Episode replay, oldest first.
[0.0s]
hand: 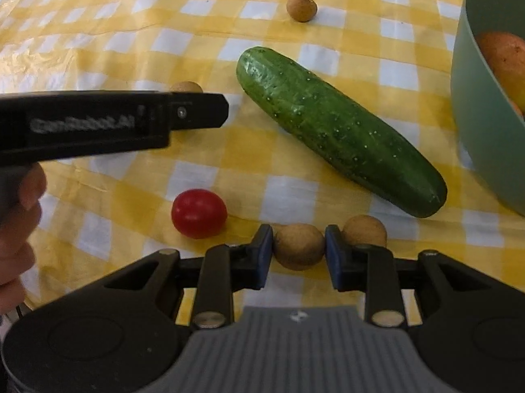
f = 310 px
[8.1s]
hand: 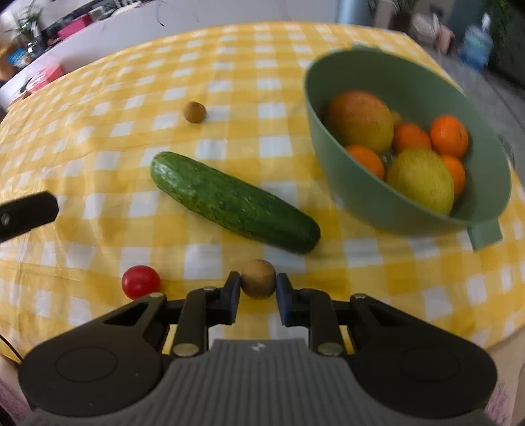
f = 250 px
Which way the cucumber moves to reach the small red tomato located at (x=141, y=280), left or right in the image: left.
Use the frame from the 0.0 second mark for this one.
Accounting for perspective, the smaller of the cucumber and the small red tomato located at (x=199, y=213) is the small red tomato.
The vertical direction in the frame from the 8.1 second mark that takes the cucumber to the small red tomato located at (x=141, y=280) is down.
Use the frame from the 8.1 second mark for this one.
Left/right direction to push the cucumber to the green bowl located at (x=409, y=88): right.
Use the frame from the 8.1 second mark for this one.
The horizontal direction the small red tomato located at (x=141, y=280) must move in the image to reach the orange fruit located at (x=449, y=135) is right.
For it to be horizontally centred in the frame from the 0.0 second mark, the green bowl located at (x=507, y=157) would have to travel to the left.
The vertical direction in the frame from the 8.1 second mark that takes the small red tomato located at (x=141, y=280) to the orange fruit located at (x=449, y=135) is up.
